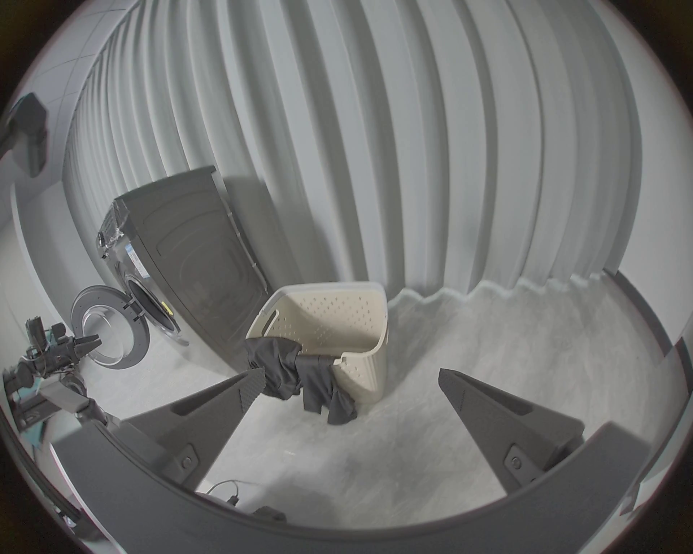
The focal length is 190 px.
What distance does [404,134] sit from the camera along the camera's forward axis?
552mm

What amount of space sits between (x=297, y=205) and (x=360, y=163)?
32.5 cm

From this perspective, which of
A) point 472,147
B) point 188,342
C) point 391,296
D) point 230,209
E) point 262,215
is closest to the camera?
point 472,147

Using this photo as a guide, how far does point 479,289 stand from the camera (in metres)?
0.874

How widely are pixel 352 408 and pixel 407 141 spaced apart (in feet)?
2.835

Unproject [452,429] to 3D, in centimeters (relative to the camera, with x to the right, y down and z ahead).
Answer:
(32.8, 47.6, 43.1)

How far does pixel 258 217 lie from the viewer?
0.825 m

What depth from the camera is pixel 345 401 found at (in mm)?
427

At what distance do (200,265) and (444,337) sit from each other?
97.6cm

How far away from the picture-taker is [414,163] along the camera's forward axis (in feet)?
1.947

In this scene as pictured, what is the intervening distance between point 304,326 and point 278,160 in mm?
678

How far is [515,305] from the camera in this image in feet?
2.405

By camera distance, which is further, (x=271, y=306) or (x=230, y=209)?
(x=230, y=209)

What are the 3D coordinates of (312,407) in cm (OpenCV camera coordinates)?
(-9.8, 37.0, 46.1)

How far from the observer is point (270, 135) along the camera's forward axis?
0.596 m

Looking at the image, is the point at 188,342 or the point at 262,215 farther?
the point at 262,215

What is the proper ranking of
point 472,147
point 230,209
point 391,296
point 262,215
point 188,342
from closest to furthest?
point 472,147 → point 188,342 → point 230,209 → point 262,215 → point 391,296

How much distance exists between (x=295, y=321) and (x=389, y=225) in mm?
529

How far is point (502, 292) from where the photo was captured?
0.811m

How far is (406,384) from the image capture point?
1.967ft

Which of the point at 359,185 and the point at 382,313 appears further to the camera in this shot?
the point at 359,185

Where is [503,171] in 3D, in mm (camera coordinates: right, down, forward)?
(617, -414, 541)

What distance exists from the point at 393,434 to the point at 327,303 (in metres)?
0.486
